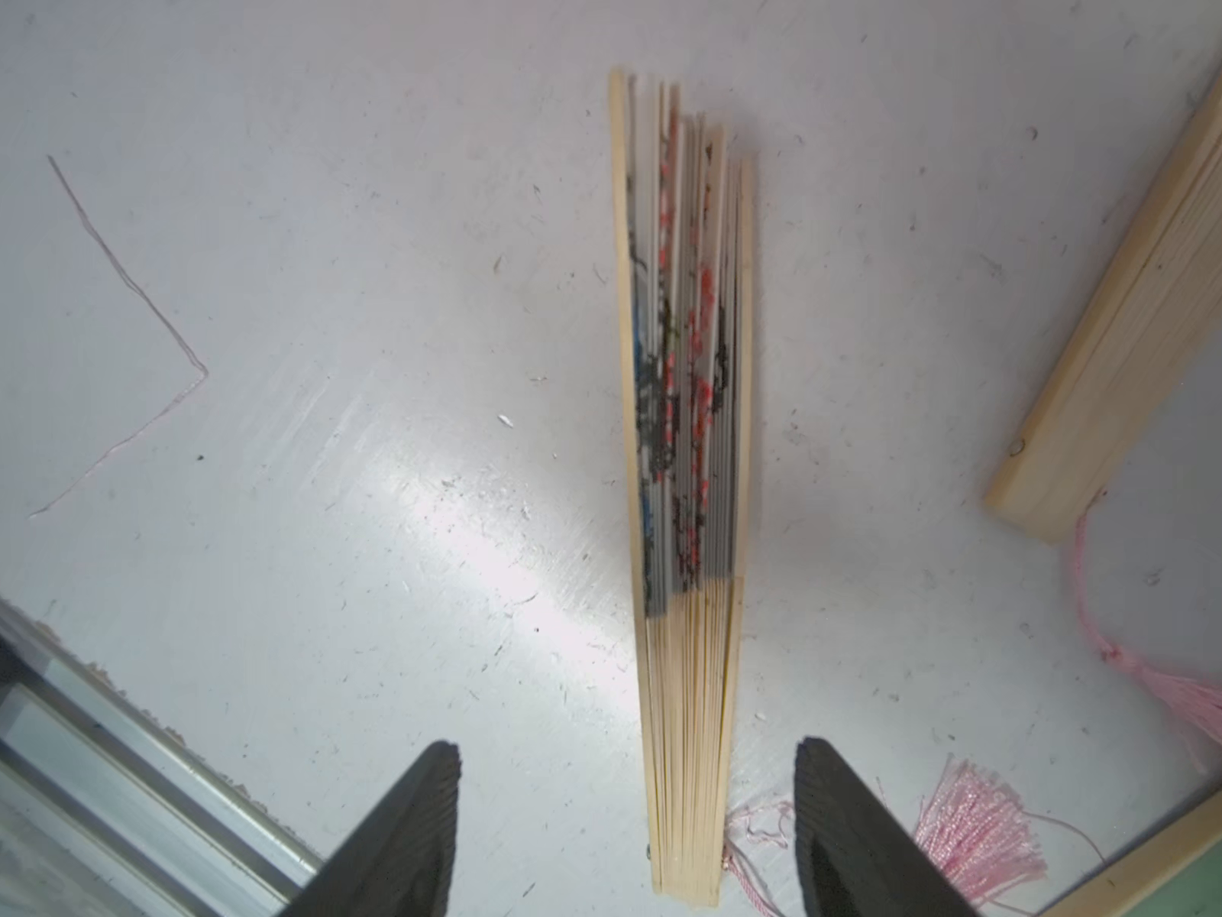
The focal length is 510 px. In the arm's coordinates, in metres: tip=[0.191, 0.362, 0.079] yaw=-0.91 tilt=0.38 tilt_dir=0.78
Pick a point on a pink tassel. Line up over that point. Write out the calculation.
Pink tassel: at (980, 825)
Going straight down, the gripper lands at: (585, 621)
Error right in the picture ≈ 0.124 m
Error up in the picture ≈ -0.059 m
Picture right, in the arm's axes = (cos(yaw), sin(yaw)) = (cos(-0.91), sin(-0.91)) = (0.614, -0.790)
Picture up, in the arm's axes = (-sin(yaw), cos(yaw)) = (0.790, 0.614)
Move = error right × picture right + error up × picture up = 0.124 × (0.614, -0.790) + (-0.059) × (0.790, 0.614) = (0.030, -0.134) m
New position = tip + move = (0.191, 0.362) + (0.030, -0.134) = (0.221, 0.228) m
Distance to move = √(0.030² + (-0.134)²) = 0.137 m
Already lined up (within 0.02 m)? 0.137 ≥ 0.02, so no
